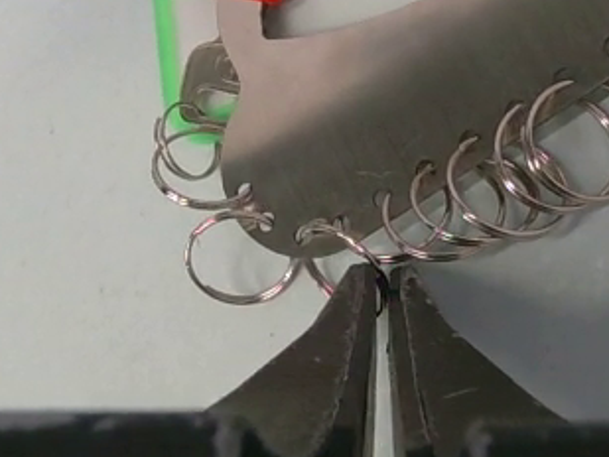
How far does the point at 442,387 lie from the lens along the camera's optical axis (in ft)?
0.281

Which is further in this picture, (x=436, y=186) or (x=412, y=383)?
(x=436, y=186)

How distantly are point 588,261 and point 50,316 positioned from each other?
0.137 metres

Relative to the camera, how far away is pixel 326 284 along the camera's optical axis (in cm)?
15.7

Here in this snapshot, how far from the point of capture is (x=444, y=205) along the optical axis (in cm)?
14.1

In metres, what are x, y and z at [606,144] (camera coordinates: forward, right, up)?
(0.128, 0.052, 0.015)

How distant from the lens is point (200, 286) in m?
0.176

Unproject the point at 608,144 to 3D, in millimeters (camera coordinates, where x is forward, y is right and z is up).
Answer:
(128, 53, 15)

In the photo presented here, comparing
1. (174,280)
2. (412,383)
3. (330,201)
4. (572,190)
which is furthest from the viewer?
(174,280)

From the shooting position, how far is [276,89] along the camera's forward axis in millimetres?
157

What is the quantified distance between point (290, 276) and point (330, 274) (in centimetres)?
1.0

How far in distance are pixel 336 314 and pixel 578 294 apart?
0.046 meters

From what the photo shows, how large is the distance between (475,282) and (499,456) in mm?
111

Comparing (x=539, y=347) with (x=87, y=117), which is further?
(x=87, y=117)

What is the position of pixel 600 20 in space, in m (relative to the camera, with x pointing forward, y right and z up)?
(0.125, 0.050, 0.036)

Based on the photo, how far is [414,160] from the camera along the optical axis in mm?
141

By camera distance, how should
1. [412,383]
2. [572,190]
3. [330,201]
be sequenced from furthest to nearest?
[330,201], [572,190], [412,383]

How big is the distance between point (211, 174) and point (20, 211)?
66mm

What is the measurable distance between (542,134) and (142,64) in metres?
0.104

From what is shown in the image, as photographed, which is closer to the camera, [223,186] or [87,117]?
[223,186]

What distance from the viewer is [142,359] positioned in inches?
7.36

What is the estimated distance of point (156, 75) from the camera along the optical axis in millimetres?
190

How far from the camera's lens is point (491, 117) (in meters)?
0.134
